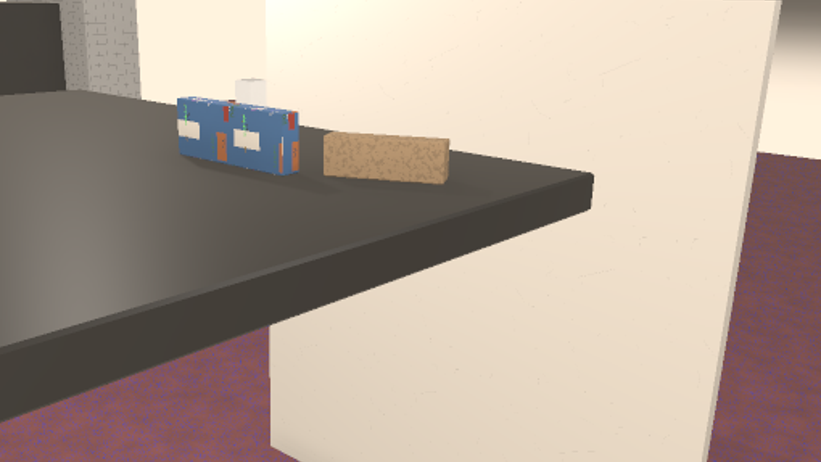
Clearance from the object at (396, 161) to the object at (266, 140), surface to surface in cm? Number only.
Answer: 2.0
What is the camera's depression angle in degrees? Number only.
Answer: 16
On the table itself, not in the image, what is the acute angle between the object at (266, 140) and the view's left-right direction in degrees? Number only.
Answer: 37
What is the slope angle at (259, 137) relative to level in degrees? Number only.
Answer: 90
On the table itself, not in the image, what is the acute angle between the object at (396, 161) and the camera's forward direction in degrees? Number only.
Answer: 79
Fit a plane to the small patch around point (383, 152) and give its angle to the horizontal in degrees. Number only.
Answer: 90
